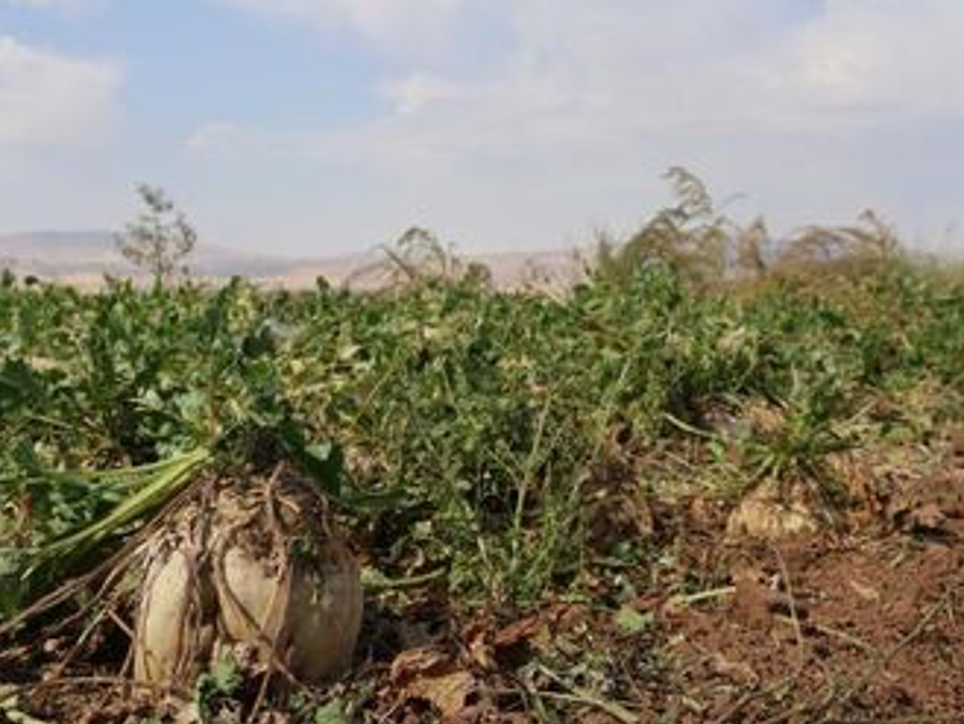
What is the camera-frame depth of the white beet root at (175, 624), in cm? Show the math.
Opposite edges: (169, 541), (163, 690)
Physical size across the view ≈ 26.7 cm
Size in pixels = √((169 − 163)² + (690 − 541)²) = 149 px
Focal length ≈ 1480 px
Depth = focal length × physical size ÷ size in pixels = 1480 × 26.7 ÷ 149 = 265.2 cm
